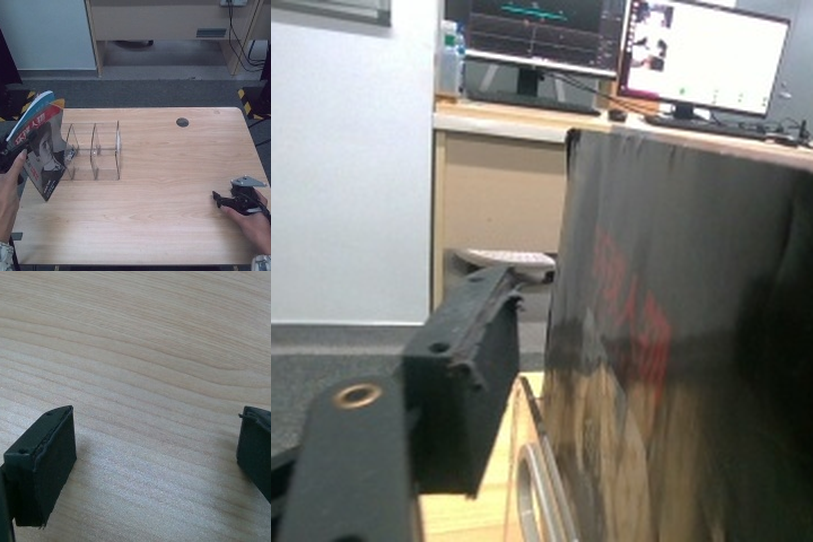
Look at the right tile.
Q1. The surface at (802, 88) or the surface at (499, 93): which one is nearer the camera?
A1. Closer: the surface at (499, 93)

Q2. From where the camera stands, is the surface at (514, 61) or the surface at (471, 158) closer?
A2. The surface at (471, 158), it seems.

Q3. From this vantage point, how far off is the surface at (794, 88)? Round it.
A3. The depth is 231 centimetres.

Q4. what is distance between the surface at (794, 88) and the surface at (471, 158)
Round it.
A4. Best guess: 180 centimetres.

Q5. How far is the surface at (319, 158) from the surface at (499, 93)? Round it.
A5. My estimate is 61 centimetres.

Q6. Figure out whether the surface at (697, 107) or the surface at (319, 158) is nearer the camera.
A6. The surface at (319, 158) sits closer.

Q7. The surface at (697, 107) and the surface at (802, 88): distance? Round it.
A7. Roughly 98 centimetres.

